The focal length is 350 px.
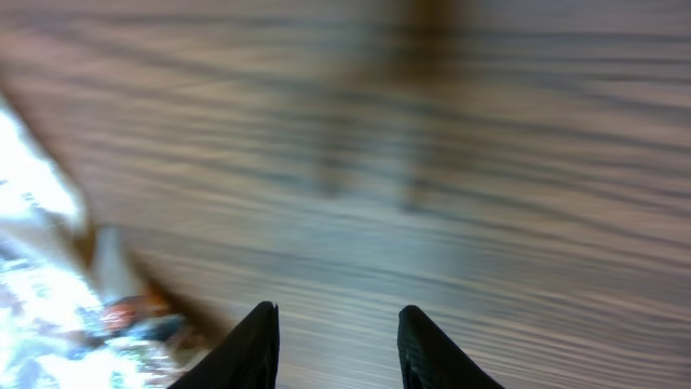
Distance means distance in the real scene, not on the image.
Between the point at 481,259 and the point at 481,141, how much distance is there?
0.043 metres

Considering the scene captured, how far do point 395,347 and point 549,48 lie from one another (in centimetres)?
12.3

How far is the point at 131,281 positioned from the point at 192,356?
0.147 feet

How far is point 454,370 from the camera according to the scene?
60 millimetres

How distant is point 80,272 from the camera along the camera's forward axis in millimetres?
152

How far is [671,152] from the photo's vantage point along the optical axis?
9.1 centimetres

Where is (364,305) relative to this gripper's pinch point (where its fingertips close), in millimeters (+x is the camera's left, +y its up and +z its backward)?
(-9, -9, -44)

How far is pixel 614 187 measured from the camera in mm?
98

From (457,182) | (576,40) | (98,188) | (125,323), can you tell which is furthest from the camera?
(125,323)

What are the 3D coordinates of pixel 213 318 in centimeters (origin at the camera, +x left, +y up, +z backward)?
(5.9, -5.7, -15.9)

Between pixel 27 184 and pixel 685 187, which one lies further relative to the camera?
pixel 27 184

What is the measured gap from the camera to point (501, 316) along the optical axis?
13.0 centimetres

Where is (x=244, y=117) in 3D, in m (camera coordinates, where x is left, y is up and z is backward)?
(0.029, 0.023, -0.105)

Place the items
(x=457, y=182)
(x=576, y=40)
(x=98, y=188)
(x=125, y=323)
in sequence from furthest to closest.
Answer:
(x=125, y=323) > (x=98, y=188) > (x=457, y=182) > (x=576, y=40)

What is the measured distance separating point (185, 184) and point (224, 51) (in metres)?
0.049

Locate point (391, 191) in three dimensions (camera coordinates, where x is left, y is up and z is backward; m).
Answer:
(-0.015, 0.000, -0.110)

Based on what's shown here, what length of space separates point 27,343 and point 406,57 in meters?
0.227

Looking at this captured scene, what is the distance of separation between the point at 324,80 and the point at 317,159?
0.024m

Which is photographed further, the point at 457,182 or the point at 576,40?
the point at 457,182

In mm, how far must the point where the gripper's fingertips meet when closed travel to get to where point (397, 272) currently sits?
38

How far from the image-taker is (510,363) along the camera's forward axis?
0.143 metres

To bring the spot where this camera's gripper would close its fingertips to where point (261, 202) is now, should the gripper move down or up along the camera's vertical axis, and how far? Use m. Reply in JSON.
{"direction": "up", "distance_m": 0.032}

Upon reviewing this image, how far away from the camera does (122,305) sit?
0.155 metres

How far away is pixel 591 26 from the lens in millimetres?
79

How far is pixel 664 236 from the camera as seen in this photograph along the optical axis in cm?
10.3

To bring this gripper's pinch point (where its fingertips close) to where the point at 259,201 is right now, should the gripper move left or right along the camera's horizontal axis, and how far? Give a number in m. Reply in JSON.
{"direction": "left", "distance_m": 0.028}

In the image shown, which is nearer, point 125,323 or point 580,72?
point 580,72
